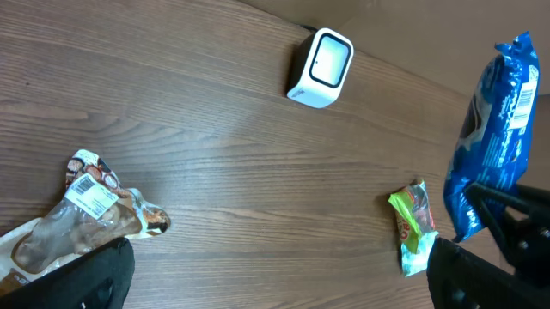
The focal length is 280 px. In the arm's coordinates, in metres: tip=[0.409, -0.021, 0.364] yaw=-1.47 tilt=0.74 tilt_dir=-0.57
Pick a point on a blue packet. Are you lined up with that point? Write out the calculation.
Blue packet: pixel (490, 159)
Going straight down, the gripper lands at: (153, 198)
Error right in the image ≈ 0.242 m
Error up in the image ≈ 0.047 m
Image right, in the arm's axes = (cos(yaw), sin(yaw)) = (cos(-1.47), sin(-1.47)) = (0.101, -0.995)
Image up, in the arm's axes = (-sin(yaw), cos(yaw)) = (0.995, 0.101)
Move = error right * image right + error up * image up = 0.242 * (0.101, -0.995) + 0.047 * (0.995, 0.101) = (0.071, -0.236) m
New position = tip + move = (0.409, -0.021) + (0.071, -0.236) = (0.480, -0.257) m
Distance to move = sqrt(0.071^2 + (-0.236)^2) = 0.246 m
Lined up (within 0.02 m)? 0.246 >= 0.02, so no
